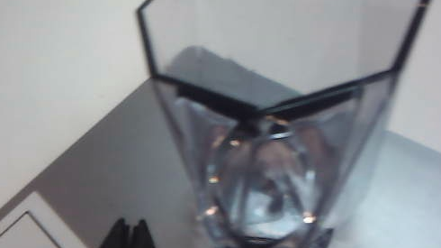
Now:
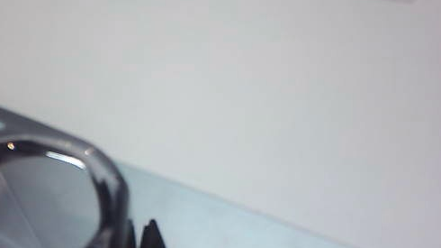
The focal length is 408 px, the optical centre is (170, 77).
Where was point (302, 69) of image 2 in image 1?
out of view
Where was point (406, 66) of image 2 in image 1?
out of view
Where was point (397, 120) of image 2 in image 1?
out of view
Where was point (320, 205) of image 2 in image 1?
out of view
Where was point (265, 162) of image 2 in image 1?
out of view
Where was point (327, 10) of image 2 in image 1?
out of view
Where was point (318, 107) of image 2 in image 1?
out of view
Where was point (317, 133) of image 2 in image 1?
out of view
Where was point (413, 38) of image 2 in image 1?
out of view
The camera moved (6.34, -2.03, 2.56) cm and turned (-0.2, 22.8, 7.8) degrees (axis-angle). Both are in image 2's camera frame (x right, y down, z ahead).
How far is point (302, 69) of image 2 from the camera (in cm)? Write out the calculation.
In image 1: out of view, so can't triangulate
Estimated depth ≈ 26.5 cm
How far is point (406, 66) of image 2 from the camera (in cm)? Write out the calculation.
In image 1: out of view, so can't triangulate
Estimated depth ≈ 26.7 cm
